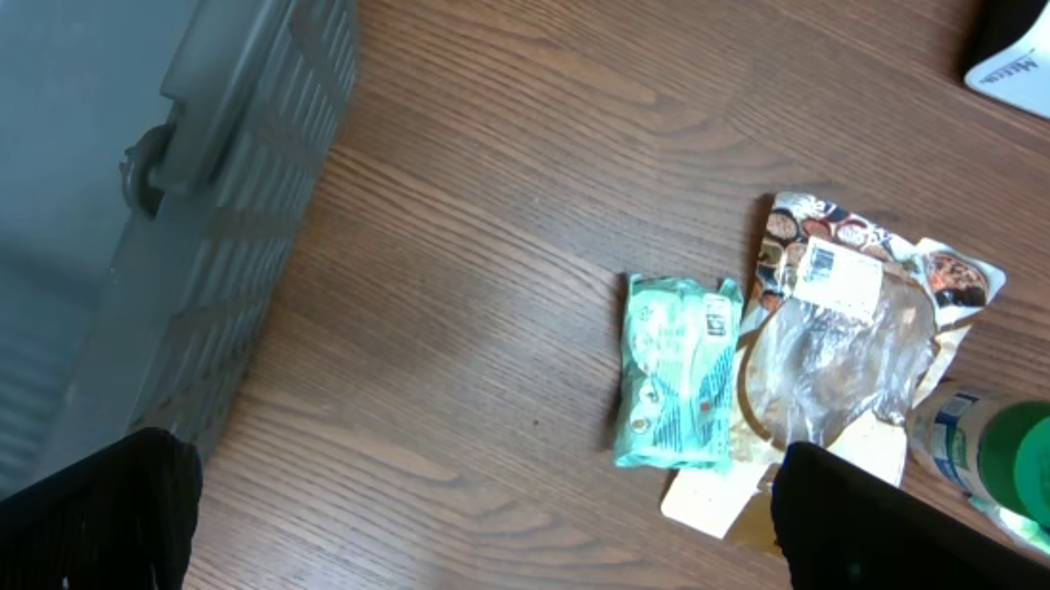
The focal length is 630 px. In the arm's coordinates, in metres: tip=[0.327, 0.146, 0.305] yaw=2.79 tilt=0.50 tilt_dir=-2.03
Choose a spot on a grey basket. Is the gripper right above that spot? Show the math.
Grey basket: at (83, 22)
Going straight down, the gripper lands at: (449, 317)
Offset right in the image ~ -0.228 m
Offset up in the image ~ 0.181 m
Image right, in the arm's axes = (cos(yaw), sin(yaw)) = (cos(2.79), sin(2.79)) = (-0.939, 0.344)
Image up, in the arm's axes = (-sin(yaw), cos(yaw)) = (-0.344, -0.939)
Move = offset right * image right + offset up * image up = -0.228 * (-0.939, 0.344) + 0.181 * (-0.344, -0.939) = (0.152, -0.248) m
Goal = tip + move = (0.327, 0.146) + (0.152, -0.248) = (0.479, -0.102) m
Length of the move = sqrt(0.152**2 + (-0.248)**2) = 0.291 m
Lined up (within 0.02 m)? 0.291 >= 0.02, so no
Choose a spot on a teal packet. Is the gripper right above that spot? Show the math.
Teal packet: at (683, 318)
Going straight down, the gripper lands at: (449, 317)
Offset right in the image ~ 0.145 m
Offset up in the image ~ 0.002 m
Image right, in the arm's axes = (cos(yaw), sin(yaw)) = (cos(2.79), sin(2.79)) = (-0.939, 0.344)
Image up, in the arm's axes = (-sin(yaw), cos(yaw)) = (-0.344, -0.939)
Move = offset right * image right + offset up * image up = 0.145 * (-0.939, 0.344) + 0.002 * (-0.344, -0.939) = (-0.137, 0.048) m
Goal = tip + move = (0.327, 0.146) + (-0.137, 0.048) = (0.190, 0.194) m
Length of the move = sqrt((-0.137)**2 + 0.048**2) = 0.145 m
Lined up (within 0.02 m)? 0.145 >= 0.02, so no
